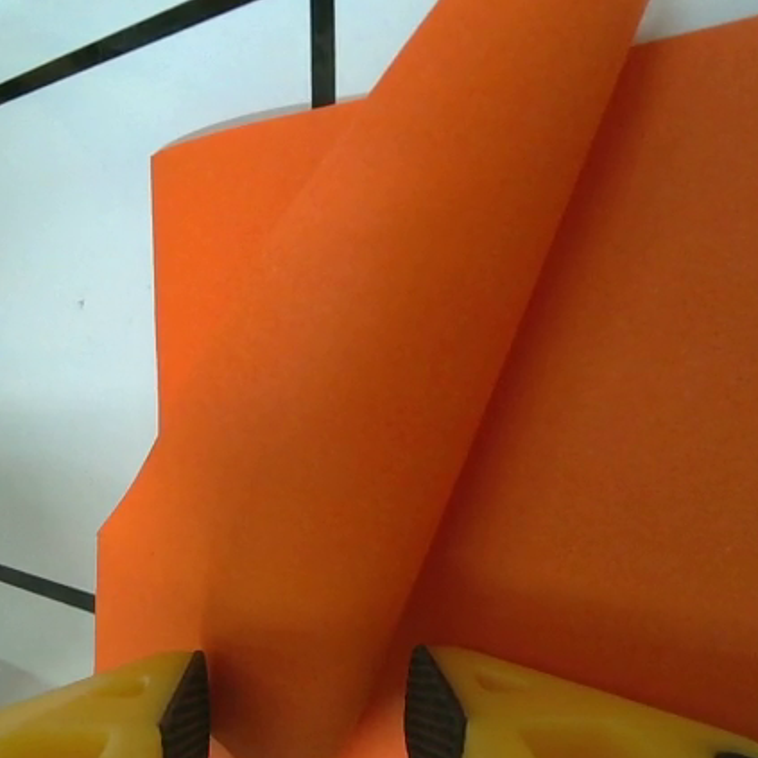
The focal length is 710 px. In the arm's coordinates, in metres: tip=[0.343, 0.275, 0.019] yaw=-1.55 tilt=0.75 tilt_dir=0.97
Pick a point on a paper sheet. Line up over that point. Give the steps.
Paper sheet: pixel (656, 434)
Spot straight below the gripper: (312, 684)
Error right in the picture ~ 0.040 m
Error up in the picture ~ 0.033 m
Picture right, in the arm's axes = (cos(yaw), sin(yaw)) = (cos(-1.55), sin(-1.55)) = (0.021, -1.000)
Picture up, in the arm's axes = (-sin(yaw), cos(yaw)) = (1.000, 0.021)
Move = error right * picture right + error up * picture up = 0.040 * (0.021, -1.000) + 0.033 * (1.000, 0.021) = (0.034, -0.039) m
Target = tip + move = (0.343, 0.275) + (0.034, -0.039) = (0.377, 0.236) m
Length of the move = sqrt(0.034**2 + (-0.039)**2) = 0.052 m
Already lined up (within 0.02 m)? 0.052 >= 0.02, so no
